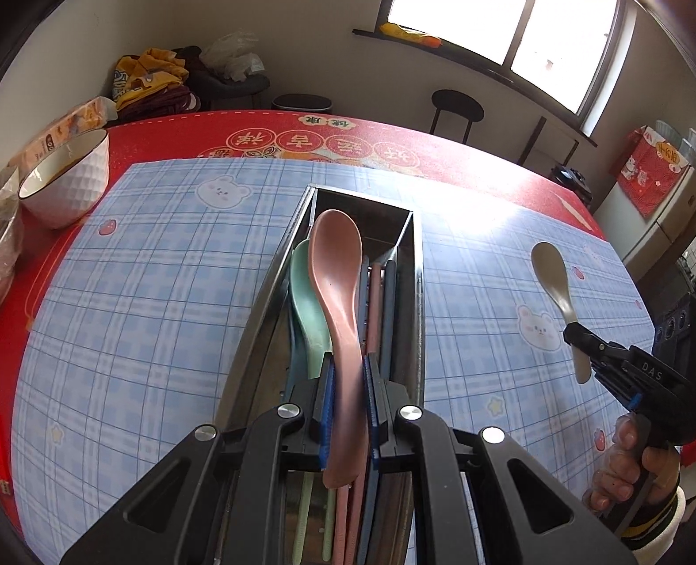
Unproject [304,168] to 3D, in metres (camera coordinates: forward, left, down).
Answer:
(0.304, 0.051, -0.137)

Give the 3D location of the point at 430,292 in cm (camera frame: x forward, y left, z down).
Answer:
(22.1, -6.9, 0.8)

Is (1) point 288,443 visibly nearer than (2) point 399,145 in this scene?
Yes

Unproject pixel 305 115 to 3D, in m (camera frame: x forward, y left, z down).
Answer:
(0.426, 0.078, -0.307)

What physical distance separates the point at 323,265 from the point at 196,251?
0.131 m

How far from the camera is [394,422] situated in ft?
0.246

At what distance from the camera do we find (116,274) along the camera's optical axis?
0.173m

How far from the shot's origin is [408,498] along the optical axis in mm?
92

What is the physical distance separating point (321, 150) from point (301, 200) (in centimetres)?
18.5

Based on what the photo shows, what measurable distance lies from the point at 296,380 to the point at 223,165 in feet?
0.899

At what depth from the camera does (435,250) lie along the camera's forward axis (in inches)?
10.06

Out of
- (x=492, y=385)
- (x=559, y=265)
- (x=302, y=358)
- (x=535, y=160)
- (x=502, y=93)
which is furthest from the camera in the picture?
(x=535, y=160)

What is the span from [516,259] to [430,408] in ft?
0.713

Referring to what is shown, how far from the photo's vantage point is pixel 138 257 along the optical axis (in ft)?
0.616

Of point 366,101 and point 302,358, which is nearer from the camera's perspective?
point 302,358

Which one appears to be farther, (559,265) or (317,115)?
(317,115)

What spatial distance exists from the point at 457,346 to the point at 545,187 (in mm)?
555

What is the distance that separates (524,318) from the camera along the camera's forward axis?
22.5 cm

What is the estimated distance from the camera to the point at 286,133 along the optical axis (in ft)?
1.196

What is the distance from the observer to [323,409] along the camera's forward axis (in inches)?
3.15

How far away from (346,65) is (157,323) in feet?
3.820

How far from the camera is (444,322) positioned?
20.6cm

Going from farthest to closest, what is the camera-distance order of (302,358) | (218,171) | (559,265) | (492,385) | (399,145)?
(399,145) > (218,171) > (559,265) > (492,385) > (302,358)
